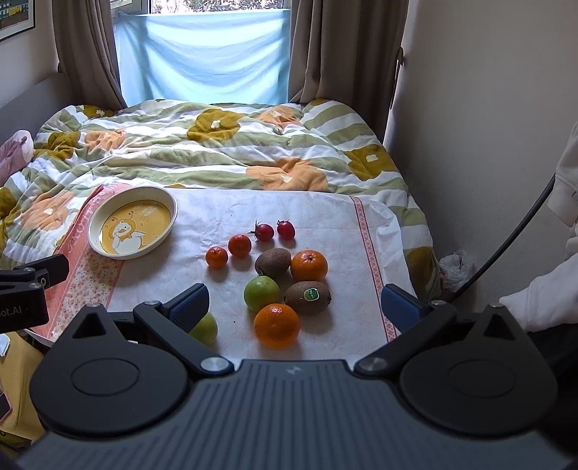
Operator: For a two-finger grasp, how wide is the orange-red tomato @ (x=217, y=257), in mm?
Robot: Somewhere near 38mm.
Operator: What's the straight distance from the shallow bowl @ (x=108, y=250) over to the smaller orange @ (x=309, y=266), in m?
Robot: About 0.376m, straight-line.
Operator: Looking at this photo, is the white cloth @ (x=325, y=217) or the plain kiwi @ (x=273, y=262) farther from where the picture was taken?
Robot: That would be the white cloth.
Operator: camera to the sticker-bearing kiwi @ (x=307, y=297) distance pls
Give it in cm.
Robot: 37.3cm from the camera.
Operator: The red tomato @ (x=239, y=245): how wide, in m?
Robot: I'd put it at 0.041m.
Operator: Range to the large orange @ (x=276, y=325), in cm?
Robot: The camera is 32.6cm from the large orange @ (x=276, y=325).
